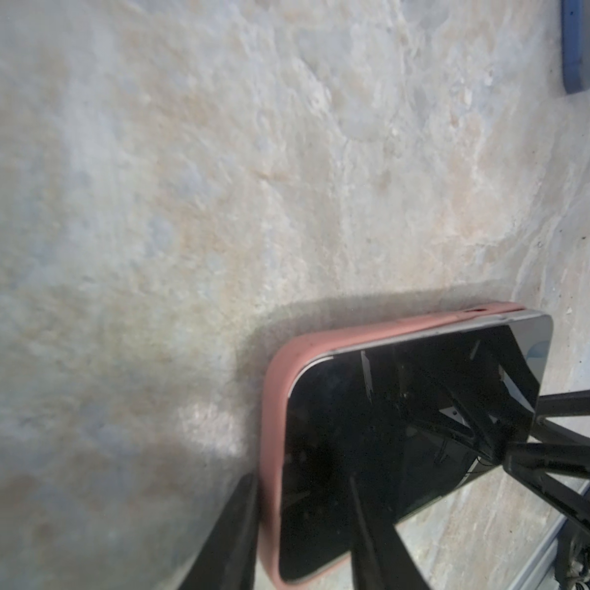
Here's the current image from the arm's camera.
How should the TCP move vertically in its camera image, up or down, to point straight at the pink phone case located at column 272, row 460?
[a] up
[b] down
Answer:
[a] up
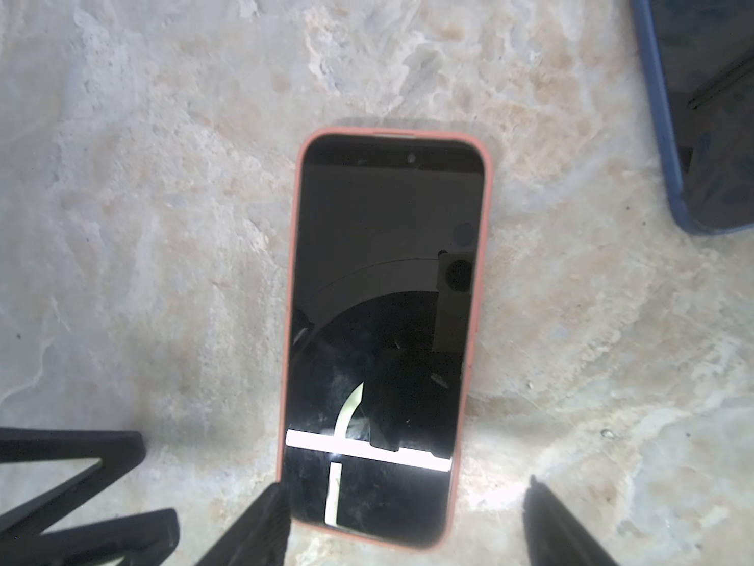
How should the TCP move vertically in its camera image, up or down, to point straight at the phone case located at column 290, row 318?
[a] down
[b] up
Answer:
[b] up
